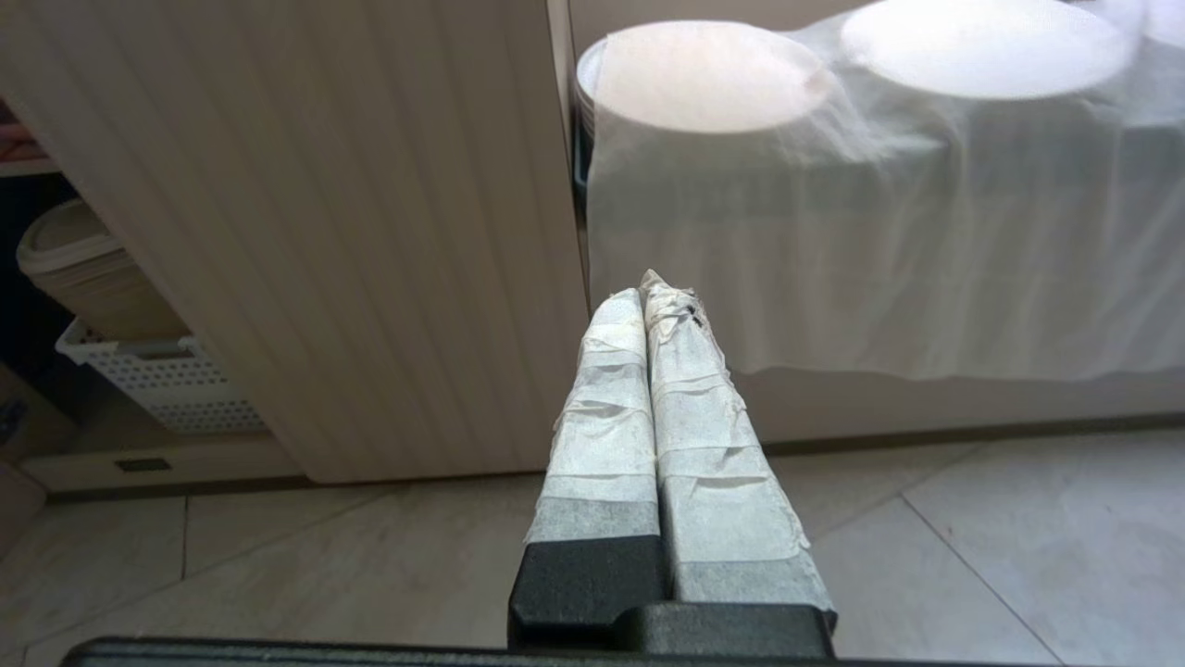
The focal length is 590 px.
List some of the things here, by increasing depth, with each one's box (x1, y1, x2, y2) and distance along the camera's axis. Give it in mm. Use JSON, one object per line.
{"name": "beige sliding door", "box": [0, 0, 587, 482], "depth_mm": 510}
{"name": "white sheer cloth", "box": [588, 0, 1185, 380], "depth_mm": 519}
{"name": "white round plate", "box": [841, 0, 1130, 99], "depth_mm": 552}
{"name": "white round plate", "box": [578, 21, 836, 134], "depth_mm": 555}
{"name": "beige lidded container", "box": [17, 199, 188, 341], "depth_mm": 654}
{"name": "white plastic basket", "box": [56, 319, 267, 434], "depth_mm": 773}

